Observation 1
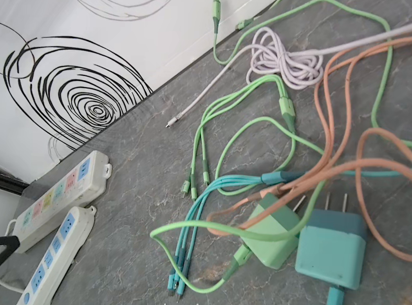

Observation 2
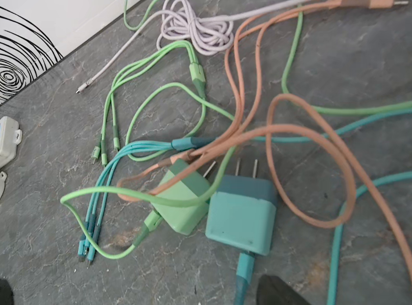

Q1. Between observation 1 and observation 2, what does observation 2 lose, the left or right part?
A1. left

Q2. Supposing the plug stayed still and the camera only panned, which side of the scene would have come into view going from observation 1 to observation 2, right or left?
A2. right

